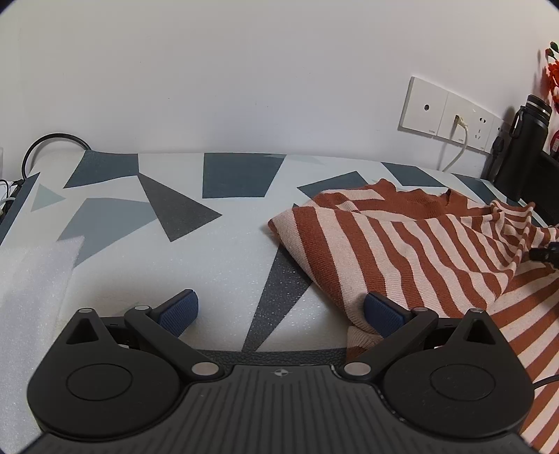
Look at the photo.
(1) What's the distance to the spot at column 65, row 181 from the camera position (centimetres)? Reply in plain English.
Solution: The distance between the lens and the spot at column 65, row 181 is 23.4 cm.
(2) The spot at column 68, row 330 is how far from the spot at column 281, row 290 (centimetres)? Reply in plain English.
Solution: The distance from the spot at column 281, row 290 to the spot at column 68, row 330 is 12.6 cm.
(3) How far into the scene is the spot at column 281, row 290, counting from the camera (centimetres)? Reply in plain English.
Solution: Seen from the camera, the spot at column 281, row 290 lies at a depth of 16.6 cm.
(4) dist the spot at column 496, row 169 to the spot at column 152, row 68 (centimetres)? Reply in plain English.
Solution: Measured point to point, the spot at column 496, row 169 and the spot at column 152, row 68 are 65.7 cm apart.
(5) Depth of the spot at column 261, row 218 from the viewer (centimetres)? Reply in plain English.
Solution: The spot at column 261, row 218 appears at a camera distance of 22.0 cm.
